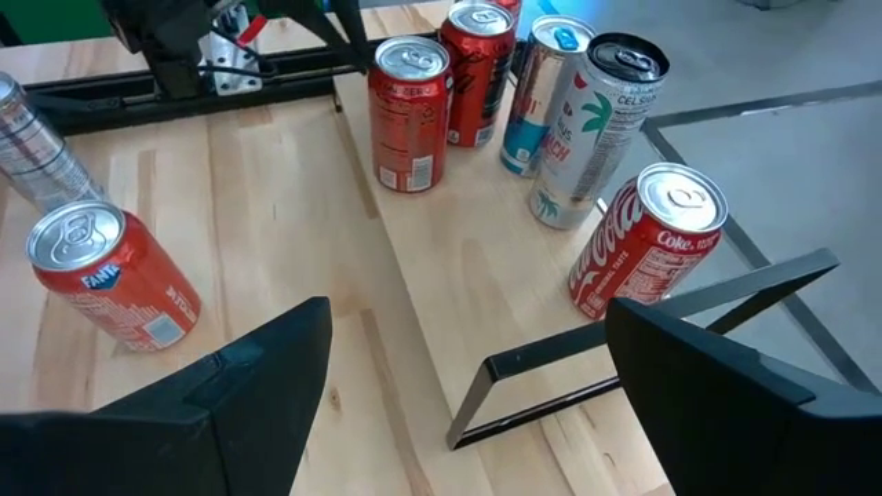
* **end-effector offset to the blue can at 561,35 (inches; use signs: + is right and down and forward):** (+3, -3, +11)
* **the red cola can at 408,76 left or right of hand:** left
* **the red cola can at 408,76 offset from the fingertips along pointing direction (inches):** 9
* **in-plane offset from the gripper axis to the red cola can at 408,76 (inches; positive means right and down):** (-1, -2)
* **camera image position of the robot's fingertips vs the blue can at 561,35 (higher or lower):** lower
